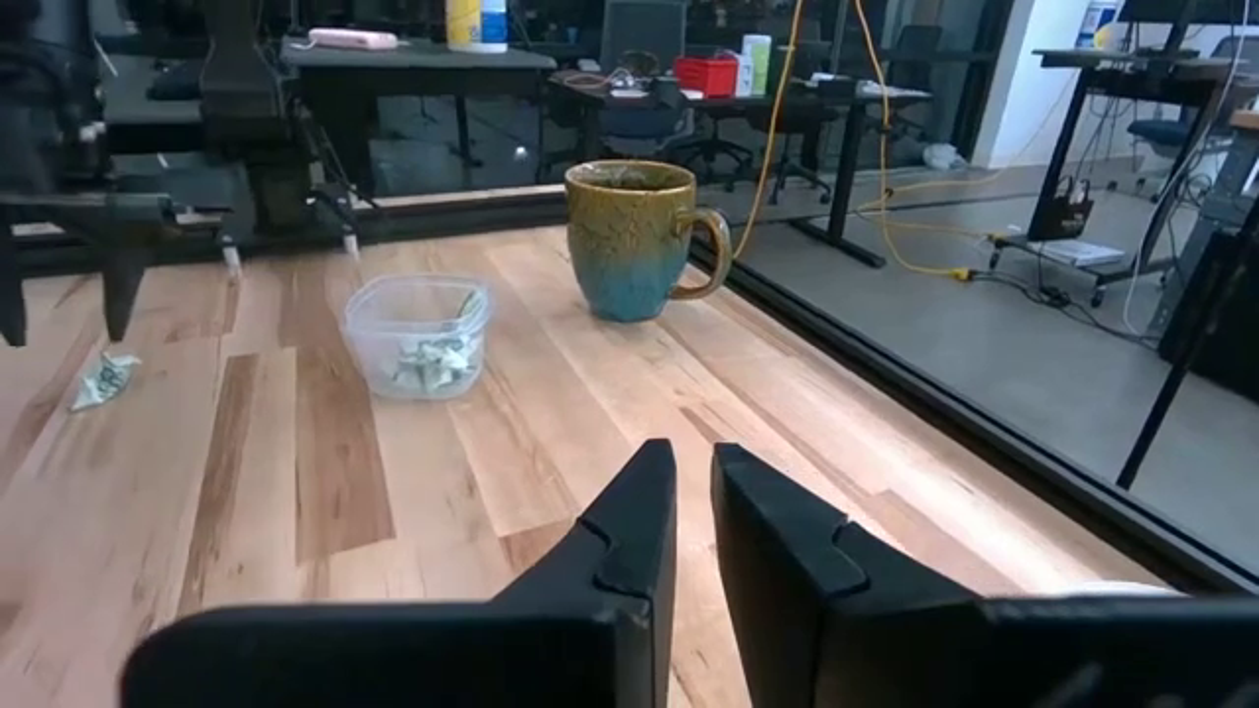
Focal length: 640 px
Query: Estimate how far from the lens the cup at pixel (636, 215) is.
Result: Looks like 46.1 centimetres.
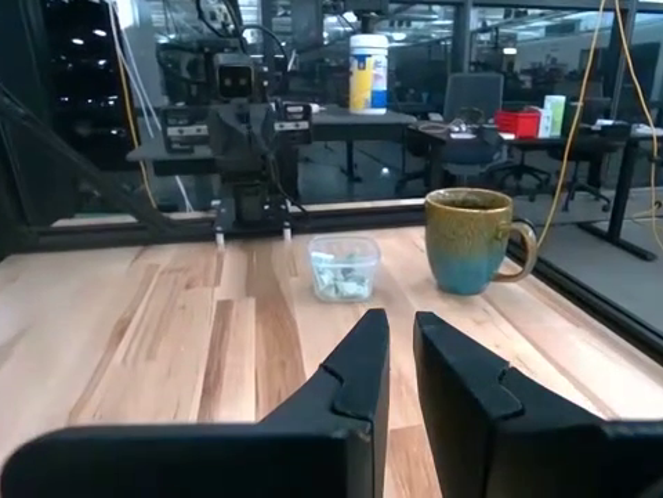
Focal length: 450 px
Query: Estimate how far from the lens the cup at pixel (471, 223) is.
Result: Looks like 49.2 centimetres.
